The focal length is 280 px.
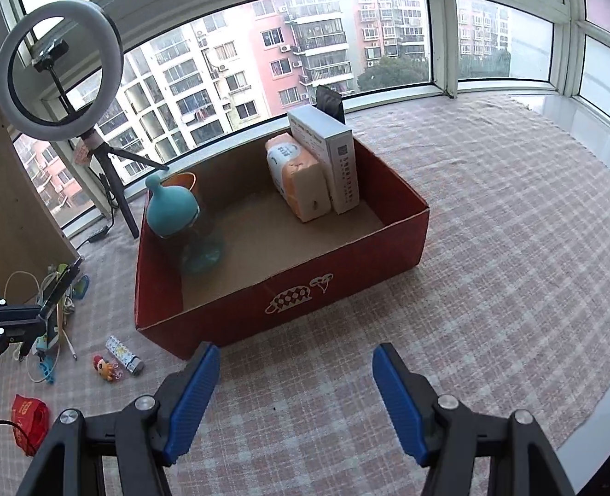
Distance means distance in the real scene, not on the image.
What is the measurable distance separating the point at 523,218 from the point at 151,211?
1.645ft

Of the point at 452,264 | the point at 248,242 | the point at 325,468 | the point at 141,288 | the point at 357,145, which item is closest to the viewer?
the point at 325,468

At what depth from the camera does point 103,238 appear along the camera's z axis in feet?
1.62

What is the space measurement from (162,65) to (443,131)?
0.57 m

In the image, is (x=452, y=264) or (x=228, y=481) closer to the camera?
(x=228, y=481)

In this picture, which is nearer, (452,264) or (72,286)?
(452,264)

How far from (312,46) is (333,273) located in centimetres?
51.6

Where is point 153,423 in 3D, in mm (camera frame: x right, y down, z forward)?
(-44, 50, 61)

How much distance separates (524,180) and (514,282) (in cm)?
23.2

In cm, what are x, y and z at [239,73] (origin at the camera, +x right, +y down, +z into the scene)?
(-13.1, -36.6, 49.7)

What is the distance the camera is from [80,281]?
42.1 centimetres

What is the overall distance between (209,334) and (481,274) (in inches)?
12.26

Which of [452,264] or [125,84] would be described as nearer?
[452,264]

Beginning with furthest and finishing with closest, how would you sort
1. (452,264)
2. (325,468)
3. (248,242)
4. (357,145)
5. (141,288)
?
(248,242), (357,145), (452,264), (141,288), (325,468)

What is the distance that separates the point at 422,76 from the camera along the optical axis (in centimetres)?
61.0

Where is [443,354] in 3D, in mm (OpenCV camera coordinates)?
(138, 103, 242)

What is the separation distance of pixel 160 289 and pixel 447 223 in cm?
37.3

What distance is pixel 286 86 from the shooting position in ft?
1.81

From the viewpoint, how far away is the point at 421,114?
556 mm

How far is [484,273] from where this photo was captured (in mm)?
287

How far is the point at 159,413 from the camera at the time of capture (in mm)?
64

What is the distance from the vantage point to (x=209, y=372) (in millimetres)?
98

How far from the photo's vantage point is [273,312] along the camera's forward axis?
27.5 centimetres
